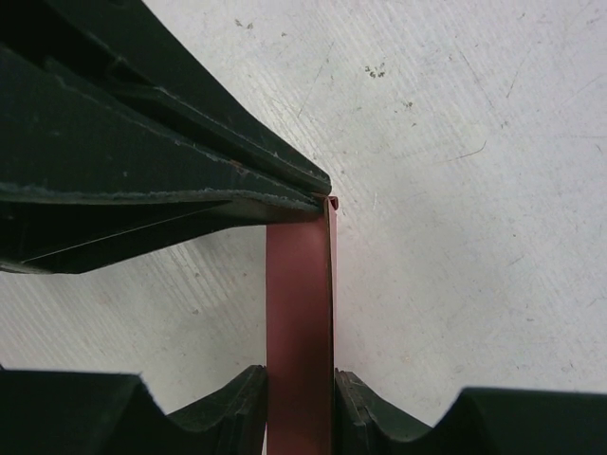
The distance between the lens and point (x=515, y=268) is twenty-one centimetres.
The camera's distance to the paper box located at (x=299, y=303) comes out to twelve centimetres.
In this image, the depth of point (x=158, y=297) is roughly twenty-one centimetres.
